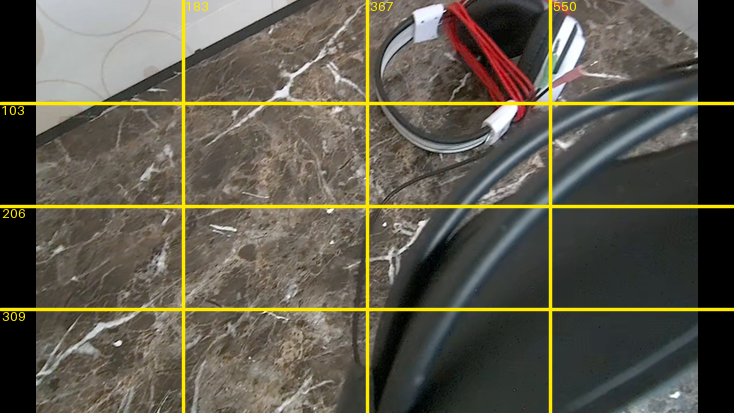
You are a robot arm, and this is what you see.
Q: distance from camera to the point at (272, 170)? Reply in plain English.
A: Measured from the camera, the point at (272, 170) is 0.411 meters away.
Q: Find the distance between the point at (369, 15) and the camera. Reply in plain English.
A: The z-distance from the camera to the point at (369, 15) is 0.495 meters.
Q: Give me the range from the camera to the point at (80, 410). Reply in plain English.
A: Measured from the camera, the point at (80, 410) is 0.333 meters away.
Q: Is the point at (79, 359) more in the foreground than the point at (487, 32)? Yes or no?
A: yes
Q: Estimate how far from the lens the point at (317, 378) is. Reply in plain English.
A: Relative to the camera, the point at (317, 378) sits at a depth of 0.344 meters.
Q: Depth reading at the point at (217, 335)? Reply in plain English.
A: The point at (217, 335) lies at roughly 0.355 meters from the camera.
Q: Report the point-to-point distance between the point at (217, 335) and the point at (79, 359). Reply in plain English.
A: Measured point to point, the point at (217, 335) and the point at (79, 359) are 0.109 meters apart.
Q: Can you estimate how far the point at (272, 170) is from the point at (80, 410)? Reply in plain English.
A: The distance separating the point at (80, 410) and the point at (272, 170) is roughly 0.238 meters.
